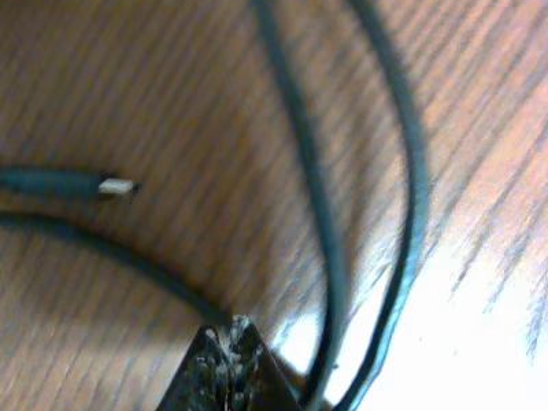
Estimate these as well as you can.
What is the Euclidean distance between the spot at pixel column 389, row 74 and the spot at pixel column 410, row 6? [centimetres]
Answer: 1.6 centimetres
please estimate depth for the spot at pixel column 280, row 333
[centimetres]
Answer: 11.4 centimetres
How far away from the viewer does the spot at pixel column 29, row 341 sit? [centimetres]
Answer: 11.0 centimetres
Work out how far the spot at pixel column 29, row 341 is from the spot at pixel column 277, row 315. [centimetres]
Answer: 6.6 centimetres
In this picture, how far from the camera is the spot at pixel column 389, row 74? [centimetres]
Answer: 10.8 centimetres
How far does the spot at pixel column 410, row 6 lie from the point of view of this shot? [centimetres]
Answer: 10.6 centimetres
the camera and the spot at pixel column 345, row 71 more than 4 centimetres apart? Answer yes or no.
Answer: yes
